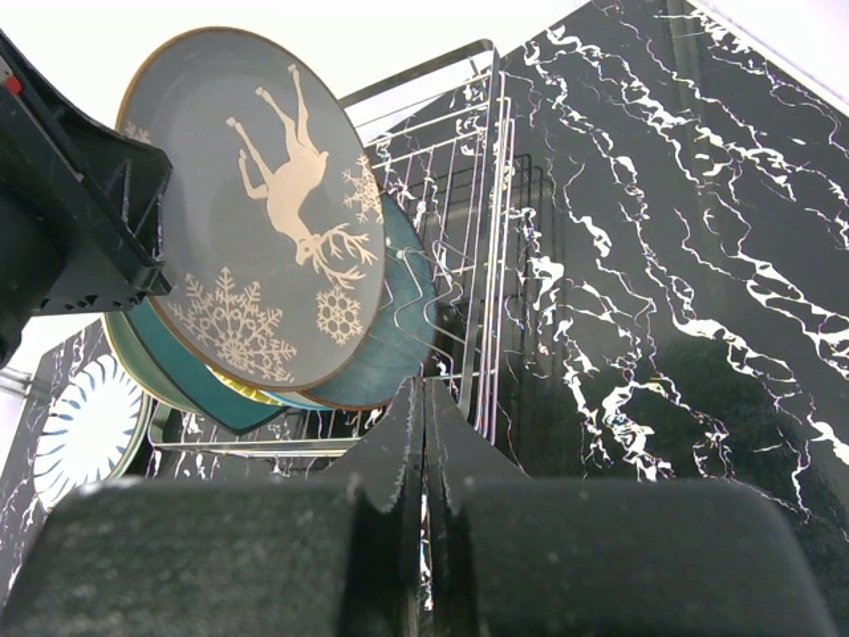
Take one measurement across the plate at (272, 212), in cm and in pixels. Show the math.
Actual span ≈ 20.7 cm
Edge pixels: (224, 28), (291, 389)
Span in the image = √((291 − 224)² + (389 − 28)²) = 367 px
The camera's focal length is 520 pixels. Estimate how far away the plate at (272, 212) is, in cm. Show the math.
Distance from the camera = focal length × actual span ÷ span in the image = 520 × 20.7 ÷ 367 = 29.3 cm
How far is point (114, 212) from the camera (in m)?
0.177
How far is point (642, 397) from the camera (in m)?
0.375
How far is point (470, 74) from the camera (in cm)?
68.9
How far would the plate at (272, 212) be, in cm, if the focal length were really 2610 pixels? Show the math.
Distance from the camera = focal length × actual span ÷ span in the image = 2610 × 20.7 ÷ 367 = 147.2 cm
